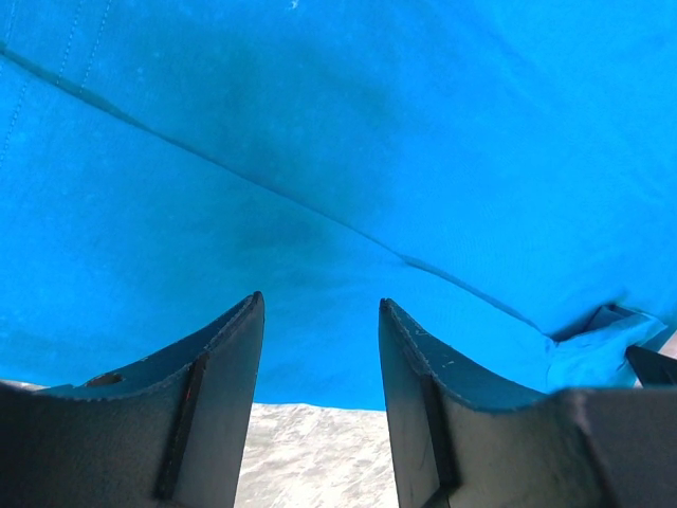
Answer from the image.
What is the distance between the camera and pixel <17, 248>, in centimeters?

~15.2 centimeters

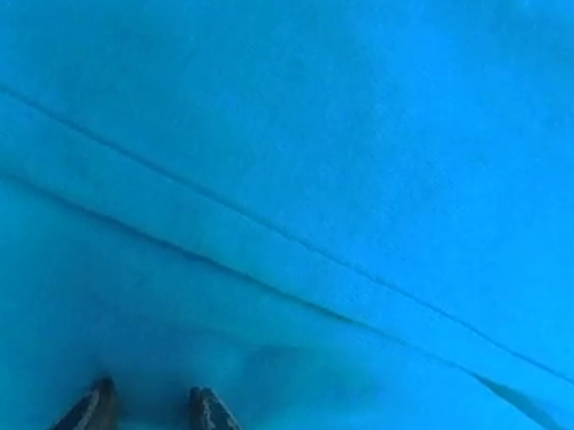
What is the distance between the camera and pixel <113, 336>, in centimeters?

~14.0 centimeters

